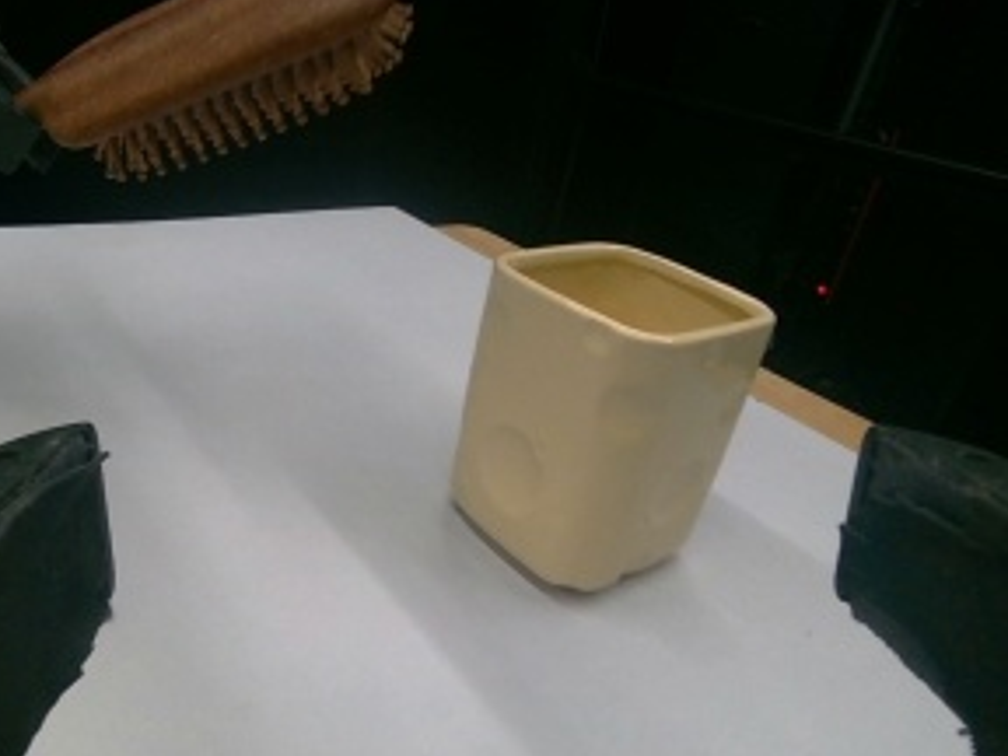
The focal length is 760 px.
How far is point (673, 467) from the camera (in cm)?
26.4
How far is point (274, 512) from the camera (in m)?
0.310
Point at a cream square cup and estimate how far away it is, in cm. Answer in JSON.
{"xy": [621, 351], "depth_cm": 23.3}
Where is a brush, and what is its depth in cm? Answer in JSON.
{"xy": [232, 61], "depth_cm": 25.4}
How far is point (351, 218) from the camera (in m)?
0.680
